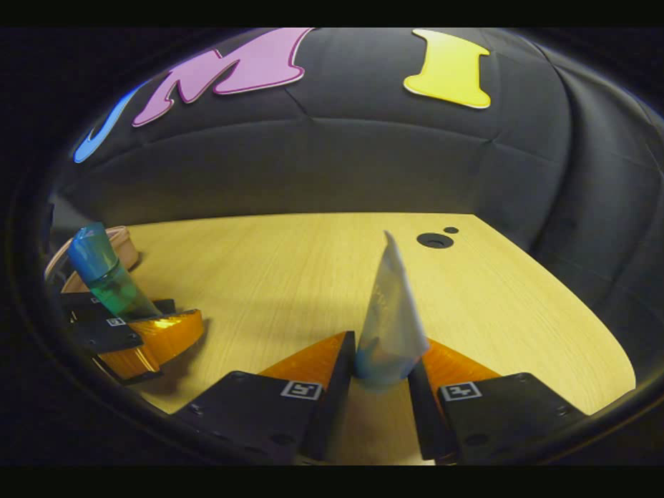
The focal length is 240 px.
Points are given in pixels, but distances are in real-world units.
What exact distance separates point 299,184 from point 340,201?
0.087m

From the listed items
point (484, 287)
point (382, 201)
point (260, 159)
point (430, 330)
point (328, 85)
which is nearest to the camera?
point (430, 330)

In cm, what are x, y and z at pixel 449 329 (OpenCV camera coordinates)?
(9.9, 8.1, 16.7)

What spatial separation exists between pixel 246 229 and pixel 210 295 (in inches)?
7.22

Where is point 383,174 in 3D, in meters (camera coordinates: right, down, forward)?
(0.088, -0.154, 0.384)

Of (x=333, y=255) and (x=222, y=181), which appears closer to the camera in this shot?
(x=333, y=255)

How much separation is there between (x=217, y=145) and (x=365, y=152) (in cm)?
26.8

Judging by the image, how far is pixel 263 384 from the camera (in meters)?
0.072

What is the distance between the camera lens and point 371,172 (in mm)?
381

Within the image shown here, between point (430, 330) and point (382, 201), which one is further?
point (382, 201)

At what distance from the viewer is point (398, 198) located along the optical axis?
0.418 m

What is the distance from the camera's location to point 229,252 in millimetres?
311

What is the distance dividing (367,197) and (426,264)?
0.211 m

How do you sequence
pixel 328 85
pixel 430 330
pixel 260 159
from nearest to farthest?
pixel 430 330 < pixel 328 85 < pixel 260 159

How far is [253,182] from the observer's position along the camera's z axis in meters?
0.389

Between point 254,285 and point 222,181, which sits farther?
point 222,181

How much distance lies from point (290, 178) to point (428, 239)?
0.266 metres

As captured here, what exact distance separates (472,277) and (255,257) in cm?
27.8

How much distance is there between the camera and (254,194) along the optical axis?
41.1 centimetres

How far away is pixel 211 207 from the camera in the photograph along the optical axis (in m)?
0.424

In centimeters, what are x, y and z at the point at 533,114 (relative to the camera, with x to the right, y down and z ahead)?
(41.7, -35.4, 26.0)

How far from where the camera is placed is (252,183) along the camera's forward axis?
1.283 feet

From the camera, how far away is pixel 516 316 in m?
0.162
